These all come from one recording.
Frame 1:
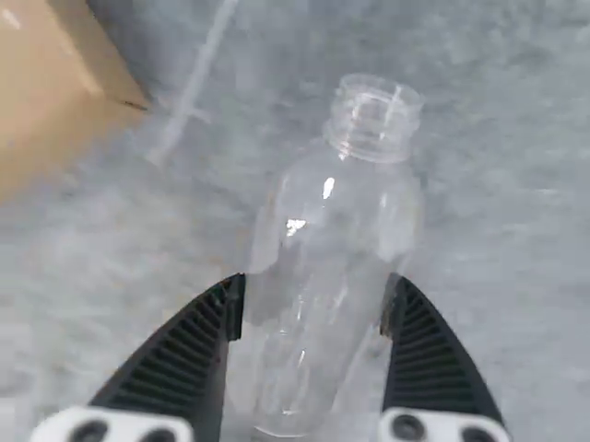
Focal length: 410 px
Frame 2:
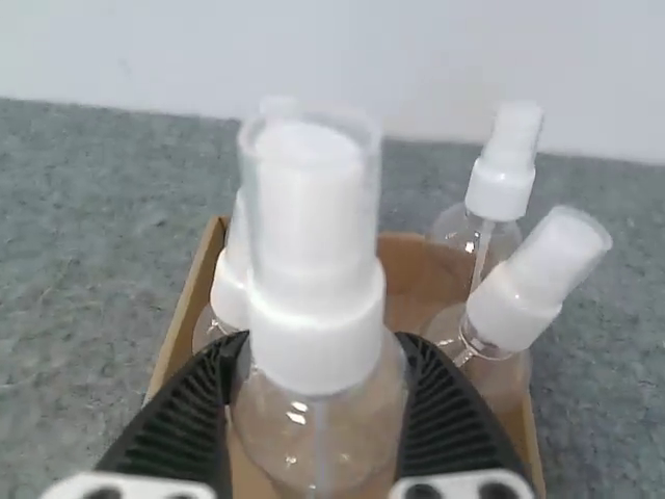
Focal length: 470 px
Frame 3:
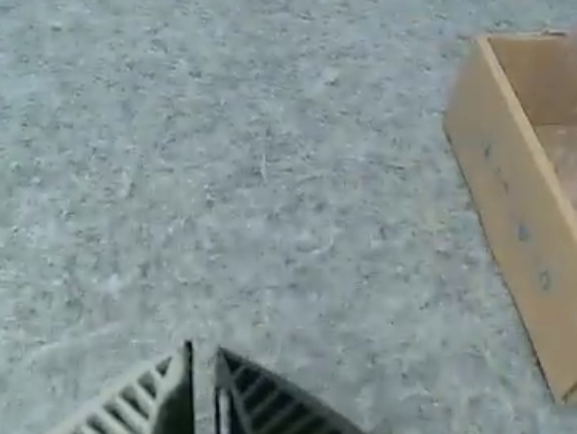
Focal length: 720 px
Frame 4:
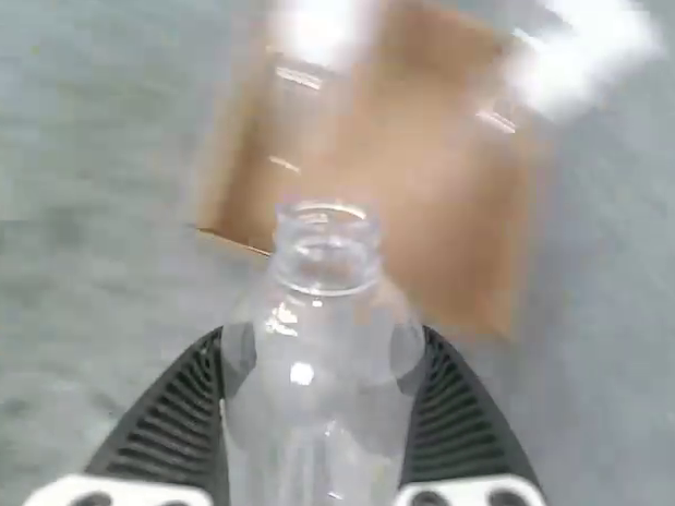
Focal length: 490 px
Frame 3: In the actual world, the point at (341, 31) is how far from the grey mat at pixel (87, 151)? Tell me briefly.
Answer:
About 0.159 metres.
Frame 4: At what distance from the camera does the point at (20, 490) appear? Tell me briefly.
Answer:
Roughly 0.239 metres.
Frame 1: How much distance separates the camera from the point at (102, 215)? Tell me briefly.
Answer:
About 0.229 metres.
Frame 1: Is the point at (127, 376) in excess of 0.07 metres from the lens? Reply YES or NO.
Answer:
YES
